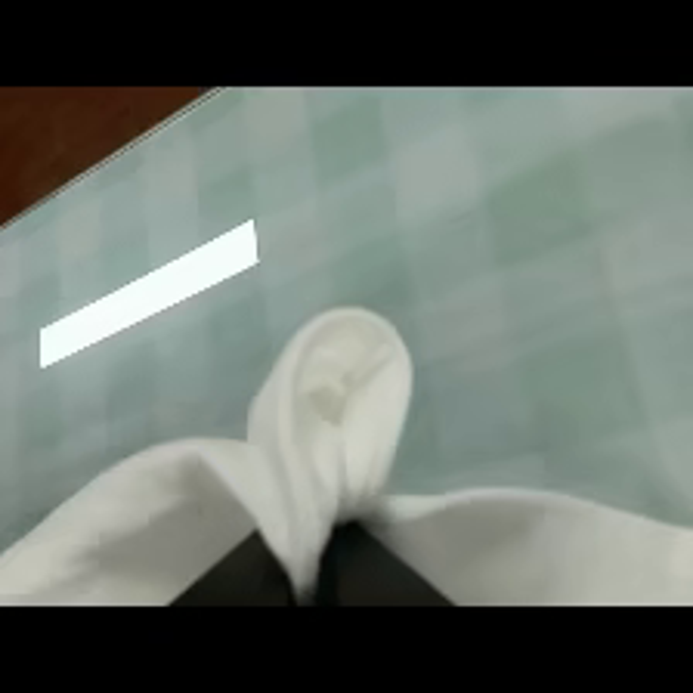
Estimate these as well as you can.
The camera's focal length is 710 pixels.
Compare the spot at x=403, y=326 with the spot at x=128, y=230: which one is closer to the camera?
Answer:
The spot at x=403, y=326.
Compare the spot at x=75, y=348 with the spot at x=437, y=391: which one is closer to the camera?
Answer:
The spot at x=437, y=391.
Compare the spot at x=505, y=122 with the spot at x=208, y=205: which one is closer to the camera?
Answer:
The spot at x=505, y=122.
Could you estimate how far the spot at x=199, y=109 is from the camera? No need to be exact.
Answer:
42 cm.
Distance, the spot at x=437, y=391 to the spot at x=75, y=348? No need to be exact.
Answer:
24 cm.
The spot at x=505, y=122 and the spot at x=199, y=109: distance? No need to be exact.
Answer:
19 cm.
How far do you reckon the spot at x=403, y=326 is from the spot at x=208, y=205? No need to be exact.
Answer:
15 cm.
